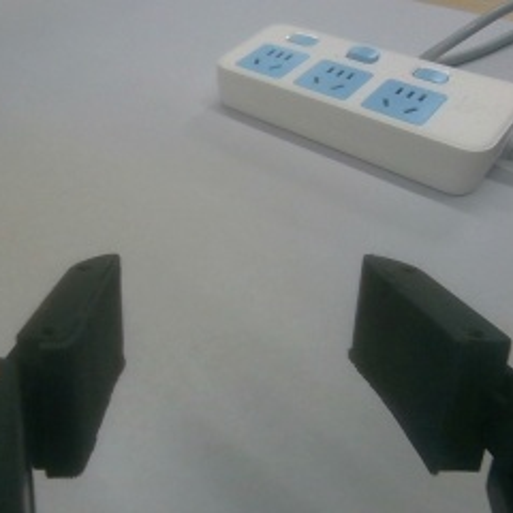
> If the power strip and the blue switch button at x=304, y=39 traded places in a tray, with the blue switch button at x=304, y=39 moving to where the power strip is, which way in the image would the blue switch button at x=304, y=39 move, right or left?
right
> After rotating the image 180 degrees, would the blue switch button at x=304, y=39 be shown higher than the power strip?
no
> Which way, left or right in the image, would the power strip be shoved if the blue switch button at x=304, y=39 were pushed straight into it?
right
